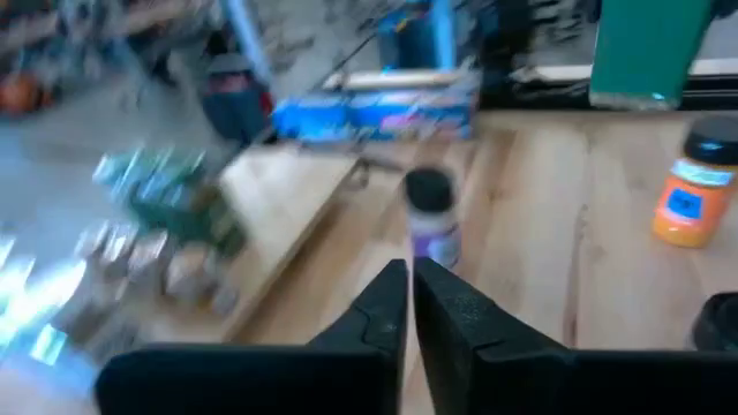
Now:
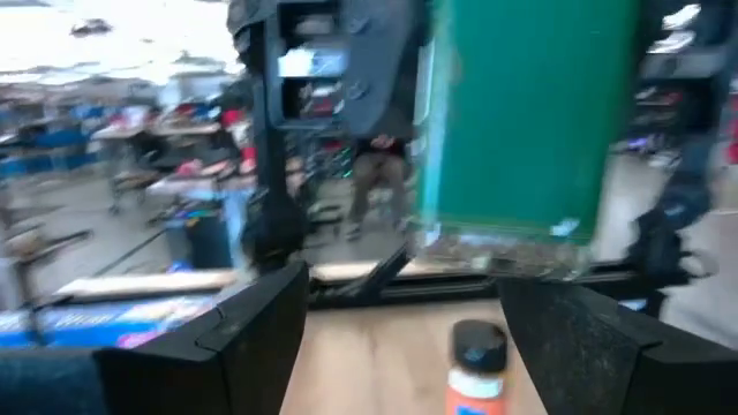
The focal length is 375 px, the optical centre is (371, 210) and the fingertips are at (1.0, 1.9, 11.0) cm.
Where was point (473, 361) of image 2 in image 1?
[708, 151]
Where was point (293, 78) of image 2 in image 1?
out of view
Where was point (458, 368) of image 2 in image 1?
[685, 159]
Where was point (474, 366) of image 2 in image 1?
[705, 158]
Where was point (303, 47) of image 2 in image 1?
out of view
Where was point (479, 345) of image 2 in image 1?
[720, 137]
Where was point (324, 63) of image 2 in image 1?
out of view
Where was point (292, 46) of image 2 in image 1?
out of view
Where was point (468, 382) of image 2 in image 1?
[695, 169]
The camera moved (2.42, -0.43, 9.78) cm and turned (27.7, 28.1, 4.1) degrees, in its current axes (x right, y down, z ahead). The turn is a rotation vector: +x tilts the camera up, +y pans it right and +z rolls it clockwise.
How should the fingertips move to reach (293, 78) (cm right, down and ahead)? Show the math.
Match in image 1: out of view, so can't triangulate
Depth by eye ≈ 17.8 cm
Right of the camera = (x - centre x) · depth / focal length = (293 - 371) · 17.8 / 375 = -3.7 cm
Down from the camera = (y - centre y) · depth / focal length = (78 - 210) · 17.8 / 375 = -6.3 cm
From the fingertips = (right, down, depth) - fingertips = (-3.7, -6.3, 17.8) - (1.0, 1.9, 11.0) = (-4.7, -8.2, 6.8) cm
Would closing now pinch that exact spot? no
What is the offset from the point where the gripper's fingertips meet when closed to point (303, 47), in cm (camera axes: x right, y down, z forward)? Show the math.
Match in image 1: out of view, so can't triangulate
Depth by eye ≈ 17.5 cm
Right of the camera = (x - centre x) · depth / focal length = (303 - 371) · 17.5 / 375 = -3.2 cm
Down from the camera = (y - centre y) · depth / focal length = (47 - 210) · 17.5 / 375 = -7.6 cm
From the fingertips = (right, down, depth) - fingertips = (-3.2, -7.6, 17.5) - (1.0, 1.9, 11.0) = (-4.2, -9.5, 6.5) cm
Would closing now pinch that exact spot? no
